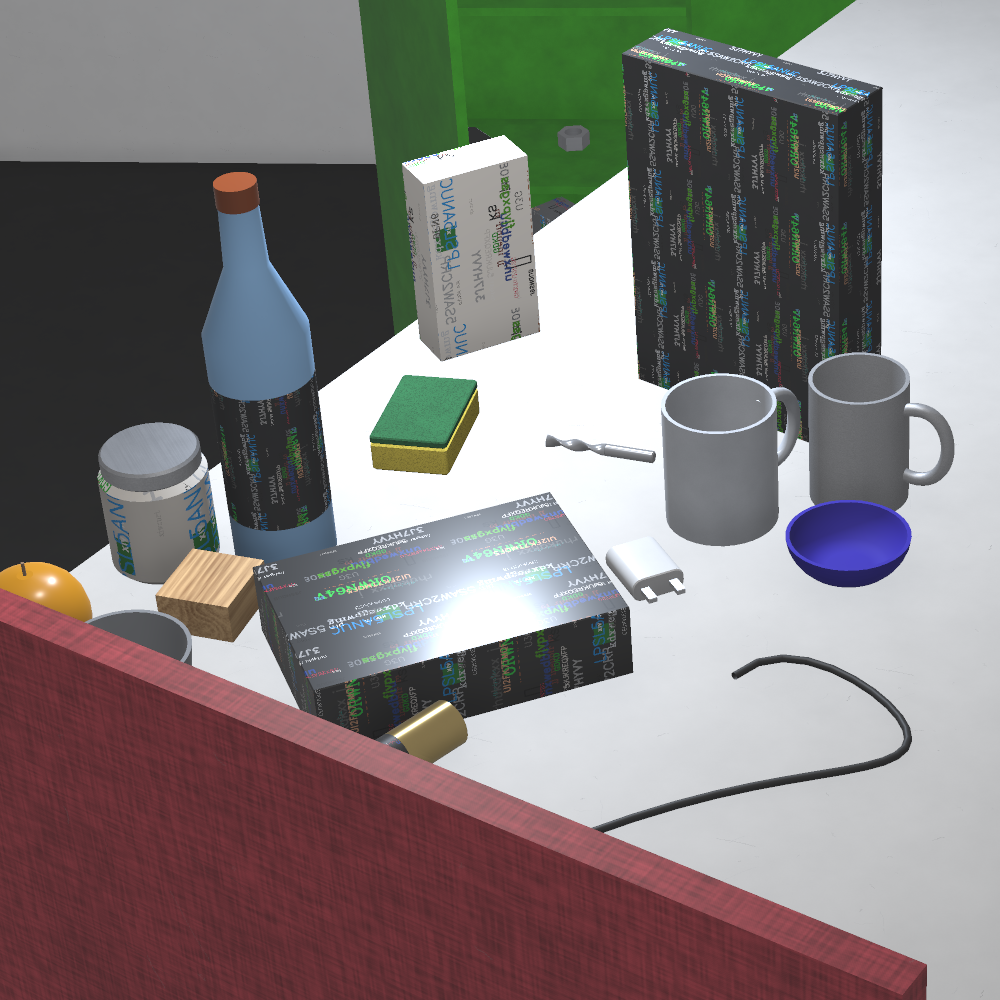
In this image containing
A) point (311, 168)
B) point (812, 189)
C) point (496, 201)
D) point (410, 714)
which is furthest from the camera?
point (311, 168)

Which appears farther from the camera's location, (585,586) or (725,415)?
(725,415)

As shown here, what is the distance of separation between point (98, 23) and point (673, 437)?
8.622ft

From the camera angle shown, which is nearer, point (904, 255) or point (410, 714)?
point (410, 714)

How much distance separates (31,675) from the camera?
130.7 cm

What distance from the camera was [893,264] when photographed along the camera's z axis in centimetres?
229.0

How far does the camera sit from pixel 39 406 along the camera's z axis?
3.828m

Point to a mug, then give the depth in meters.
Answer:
(724, 457), 1.917 meters

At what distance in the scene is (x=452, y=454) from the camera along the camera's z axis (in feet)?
6.788

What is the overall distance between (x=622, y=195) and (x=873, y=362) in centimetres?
51.3

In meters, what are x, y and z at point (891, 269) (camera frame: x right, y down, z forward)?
(0.331, -0.195, 2.283)

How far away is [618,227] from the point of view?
2382mm

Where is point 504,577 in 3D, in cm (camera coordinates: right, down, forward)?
(0.3, 5.3, 184.9)

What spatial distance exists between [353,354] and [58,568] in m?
2.028

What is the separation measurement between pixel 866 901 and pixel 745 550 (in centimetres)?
38.2

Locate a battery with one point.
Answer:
(429,732)

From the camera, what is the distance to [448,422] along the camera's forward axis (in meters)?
2.071

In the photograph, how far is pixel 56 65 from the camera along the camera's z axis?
14.409 feet

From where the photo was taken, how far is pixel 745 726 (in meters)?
1.783
